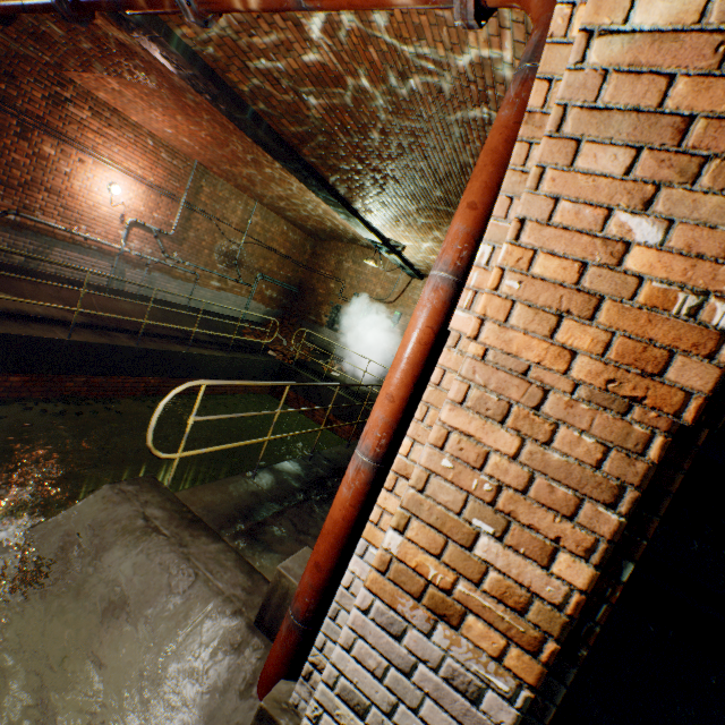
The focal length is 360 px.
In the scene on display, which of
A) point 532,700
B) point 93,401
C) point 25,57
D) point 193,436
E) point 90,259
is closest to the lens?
point 532,700

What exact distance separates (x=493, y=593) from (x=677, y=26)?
1699mm

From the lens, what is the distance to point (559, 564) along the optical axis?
119 cm

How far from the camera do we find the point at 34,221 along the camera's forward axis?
7.30m

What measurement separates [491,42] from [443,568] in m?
3.55

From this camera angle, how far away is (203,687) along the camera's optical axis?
2.08m

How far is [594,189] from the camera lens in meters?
1.09

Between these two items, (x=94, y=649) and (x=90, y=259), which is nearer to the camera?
(x=94, y=649)

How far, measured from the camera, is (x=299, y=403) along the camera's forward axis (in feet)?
38.2

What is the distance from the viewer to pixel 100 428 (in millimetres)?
7789

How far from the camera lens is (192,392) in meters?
9.45

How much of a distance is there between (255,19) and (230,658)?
532 centimetres

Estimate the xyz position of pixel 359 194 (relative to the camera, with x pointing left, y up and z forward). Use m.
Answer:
(0.05, 3.24, 6.97)

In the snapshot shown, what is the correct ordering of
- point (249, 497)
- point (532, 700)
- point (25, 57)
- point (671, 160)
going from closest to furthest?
point (671, 160) → point (532, 700) → point (249, 497) → point (25, 57)

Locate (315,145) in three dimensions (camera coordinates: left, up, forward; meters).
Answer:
(0.72, 3.33, 5.57)

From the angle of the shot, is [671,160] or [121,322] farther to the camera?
[121,322]

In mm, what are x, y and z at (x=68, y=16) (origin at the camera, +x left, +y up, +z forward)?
(2998, 3530, 3697)

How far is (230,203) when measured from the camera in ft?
35.3

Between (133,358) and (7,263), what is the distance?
2.90 meters

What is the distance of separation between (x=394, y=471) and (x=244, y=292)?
1196 cm

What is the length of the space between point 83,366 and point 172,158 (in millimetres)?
5546

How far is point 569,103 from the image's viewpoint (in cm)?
106

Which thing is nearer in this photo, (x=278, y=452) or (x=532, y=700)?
(x=532, y=700)
